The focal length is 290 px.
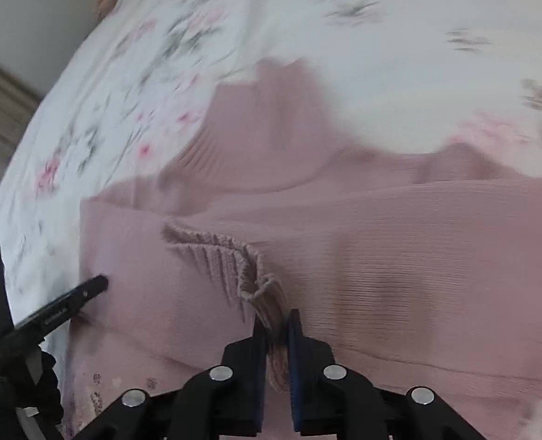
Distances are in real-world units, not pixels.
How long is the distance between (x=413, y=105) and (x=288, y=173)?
0.126 m

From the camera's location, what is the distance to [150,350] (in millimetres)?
212

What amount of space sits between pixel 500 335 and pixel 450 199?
3.69 inches

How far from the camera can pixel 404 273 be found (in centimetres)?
15.9

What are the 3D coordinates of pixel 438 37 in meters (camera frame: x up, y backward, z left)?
(0.203, -0.220, -0.177)

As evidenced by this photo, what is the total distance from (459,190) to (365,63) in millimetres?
173

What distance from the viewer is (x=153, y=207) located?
0.907 ft

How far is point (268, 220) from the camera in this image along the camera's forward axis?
21.5 centimetres

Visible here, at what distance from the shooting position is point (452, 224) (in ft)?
0.512

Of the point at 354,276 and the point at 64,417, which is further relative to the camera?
the point at 64,417

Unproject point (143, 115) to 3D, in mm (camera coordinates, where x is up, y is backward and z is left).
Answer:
(154, -360, 181)

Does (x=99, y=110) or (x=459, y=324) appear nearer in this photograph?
(x=459, y=324)

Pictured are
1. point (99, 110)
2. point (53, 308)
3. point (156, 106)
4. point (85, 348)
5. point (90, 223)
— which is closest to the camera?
point (53, 308)

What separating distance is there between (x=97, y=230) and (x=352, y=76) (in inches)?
13.02

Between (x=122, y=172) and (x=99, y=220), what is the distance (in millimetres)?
68

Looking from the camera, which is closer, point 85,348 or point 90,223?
point 85,348

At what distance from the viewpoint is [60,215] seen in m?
0.350

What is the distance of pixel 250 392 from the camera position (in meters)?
0.068

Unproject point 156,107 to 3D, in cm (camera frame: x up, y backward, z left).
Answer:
(16.0, -35.4, 15.9)

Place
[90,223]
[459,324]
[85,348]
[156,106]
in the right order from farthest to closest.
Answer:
[156,106] > [90,223] > [85,348] > [459,324]

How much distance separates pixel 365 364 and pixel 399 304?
4.2 cm

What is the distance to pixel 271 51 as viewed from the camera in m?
0.317

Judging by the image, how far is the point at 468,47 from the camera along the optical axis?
196 millimetres
